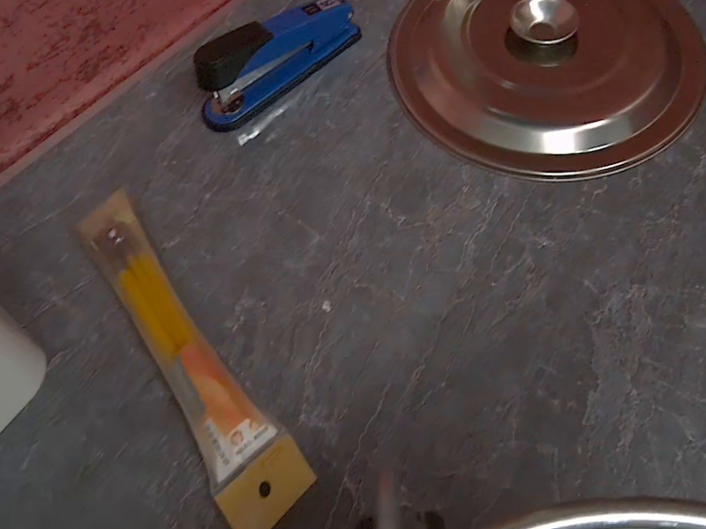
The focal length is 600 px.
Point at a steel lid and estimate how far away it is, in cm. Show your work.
Position in the image: (544, 50)
Opposite edges: (391, 34), (704, 93)
Span in the image = sqrt((704 - 391)^2 + (93 - 34)^2) = 319 px
Actual span ≈ 26.2 cm
Depth = focal length * actual span / span in the image = 600 * 26.2 / 319 = 49.3 cm
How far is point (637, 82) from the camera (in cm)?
46.9
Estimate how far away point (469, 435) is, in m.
0.34
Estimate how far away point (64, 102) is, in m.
0.52
